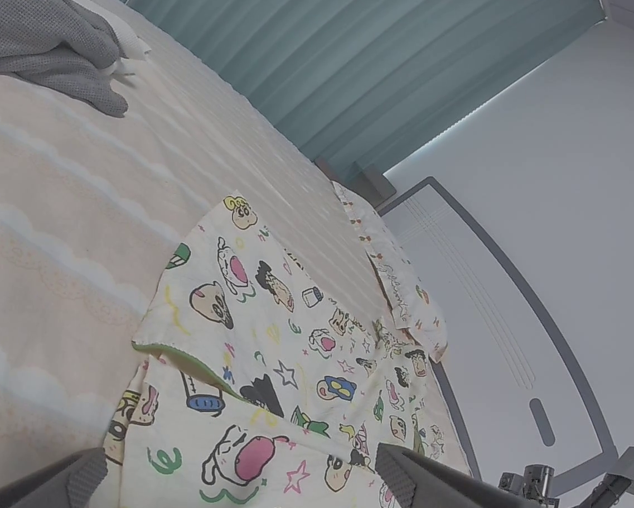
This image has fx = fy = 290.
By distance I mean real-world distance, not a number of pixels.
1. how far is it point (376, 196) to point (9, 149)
About 1.704 m
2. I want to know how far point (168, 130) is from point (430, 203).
About 1.410 m
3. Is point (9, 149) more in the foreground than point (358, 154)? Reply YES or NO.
YES
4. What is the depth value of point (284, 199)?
About 0.560 m
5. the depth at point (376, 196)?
About 1.719 m
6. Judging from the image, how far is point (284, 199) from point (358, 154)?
About 1.377 m
